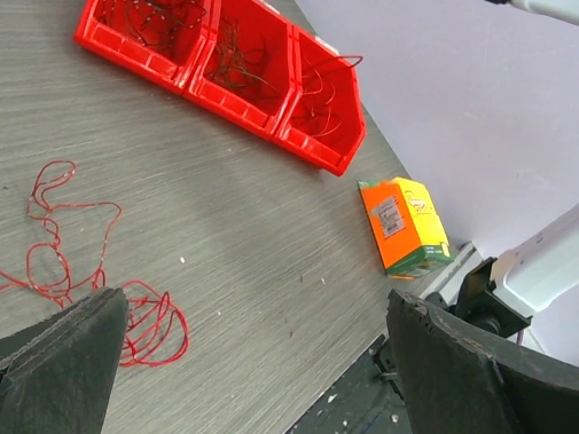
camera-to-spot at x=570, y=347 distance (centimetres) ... 78.2
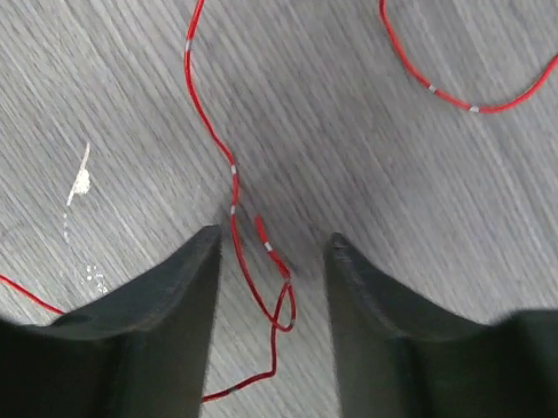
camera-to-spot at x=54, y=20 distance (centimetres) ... 13.8
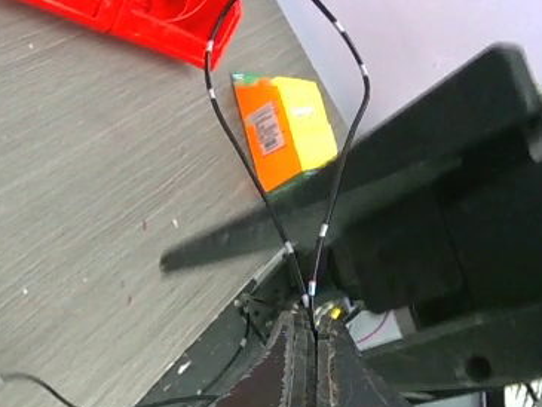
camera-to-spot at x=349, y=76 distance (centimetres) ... 85.7
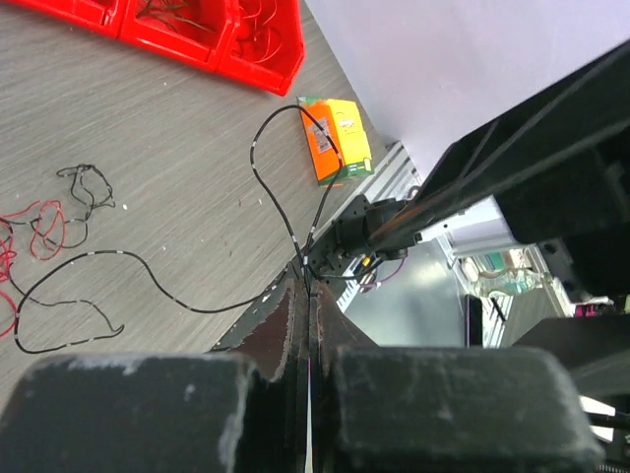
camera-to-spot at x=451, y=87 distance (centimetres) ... 72.4
